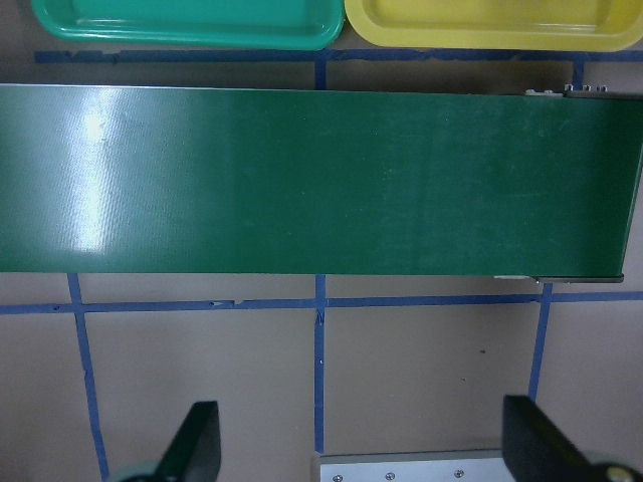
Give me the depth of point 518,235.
39.2 cm
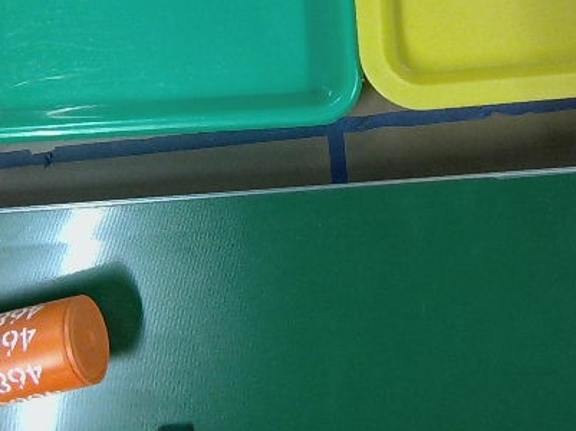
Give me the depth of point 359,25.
37.6 cm
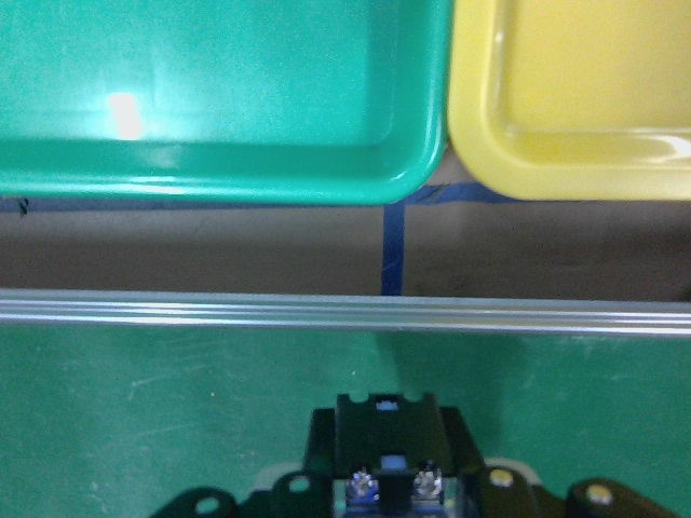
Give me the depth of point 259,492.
11.8 cm
